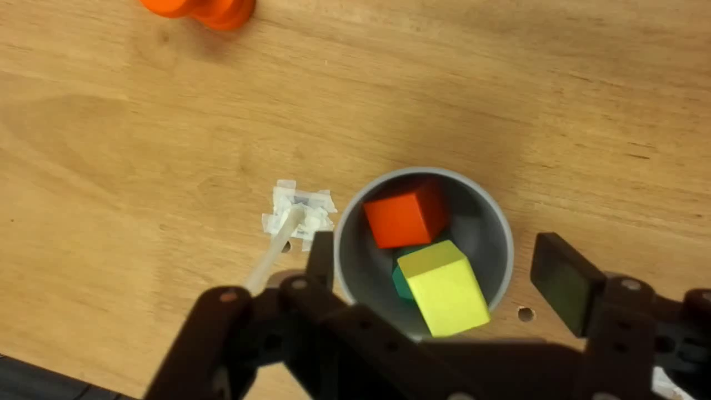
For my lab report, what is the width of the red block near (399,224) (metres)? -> 0.030 m.
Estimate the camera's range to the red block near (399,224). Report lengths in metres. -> 0.212 m.
